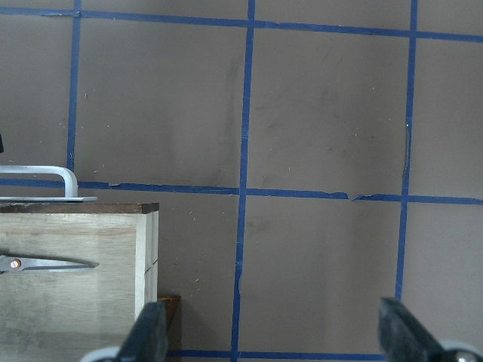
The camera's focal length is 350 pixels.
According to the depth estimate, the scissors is 0.356 metres from the camera.
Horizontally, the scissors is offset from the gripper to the left.
